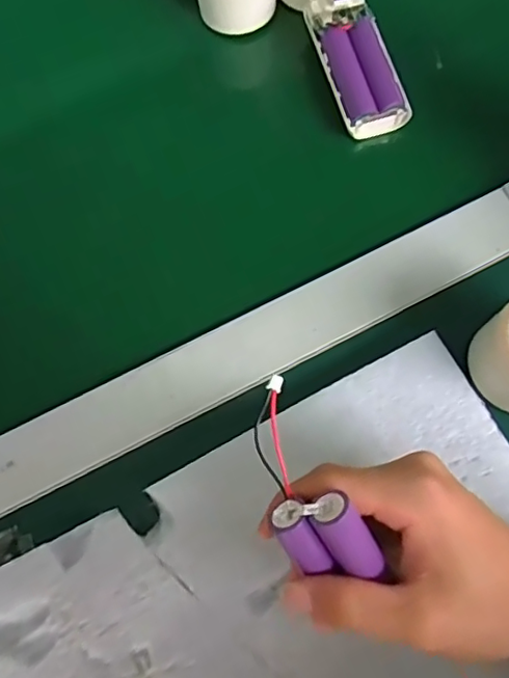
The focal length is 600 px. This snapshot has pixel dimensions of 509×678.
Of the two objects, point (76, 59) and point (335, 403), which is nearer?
point (335, 403)

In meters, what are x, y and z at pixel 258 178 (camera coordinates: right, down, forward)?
(0.003, -0.135, 0.497)

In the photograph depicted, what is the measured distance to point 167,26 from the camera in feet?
1.559

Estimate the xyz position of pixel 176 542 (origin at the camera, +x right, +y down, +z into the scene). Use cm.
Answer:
(-3.9, 10.2, 30.5)

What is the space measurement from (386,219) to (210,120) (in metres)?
0.169

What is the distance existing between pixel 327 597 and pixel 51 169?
1.336ft

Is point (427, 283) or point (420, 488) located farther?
point (427, 283)

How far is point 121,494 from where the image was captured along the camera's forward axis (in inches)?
12.86

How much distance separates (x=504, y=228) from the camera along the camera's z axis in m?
0.364

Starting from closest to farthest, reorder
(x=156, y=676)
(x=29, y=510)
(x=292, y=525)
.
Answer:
1. (x=292, y=525)
2. (x=156, y=676)
3. (x=29, y=510)

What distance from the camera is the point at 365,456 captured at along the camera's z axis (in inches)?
12.36

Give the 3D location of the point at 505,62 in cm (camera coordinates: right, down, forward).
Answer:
(29.7, -32.7, 69.9)

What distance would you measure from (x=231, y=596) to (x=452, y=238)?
0.787 feet

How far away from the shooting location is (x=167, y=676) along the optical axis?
288 millimetres

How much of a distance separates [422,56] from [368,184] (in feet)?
1.311

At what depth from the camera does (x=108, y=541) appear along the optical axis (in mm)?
307

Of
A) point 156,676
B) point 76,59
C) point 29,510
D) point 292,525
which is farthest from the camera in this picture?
point 76,59

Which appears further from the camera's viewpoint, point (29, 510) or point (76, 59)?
point (76, 59)

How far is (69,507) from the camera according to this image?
1.073 feet

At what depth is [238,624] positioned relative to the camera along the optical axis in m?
0.294

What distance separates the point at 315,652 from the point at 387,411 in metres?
0.121

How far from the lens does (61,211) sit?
50.5 cm

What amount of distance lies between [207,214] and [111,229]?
0.084 m
